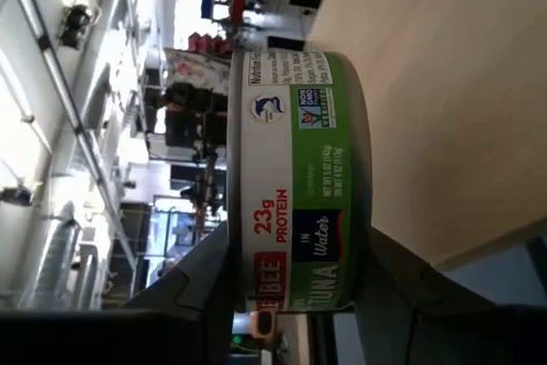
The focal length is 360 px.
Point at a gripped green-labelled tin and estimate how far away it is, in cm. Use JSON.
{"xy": [299, 152], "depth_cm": 8.3}
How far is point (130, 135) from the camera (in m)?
4.567
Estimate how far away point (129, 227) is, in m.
4.628
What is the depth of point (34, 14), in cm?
263.3
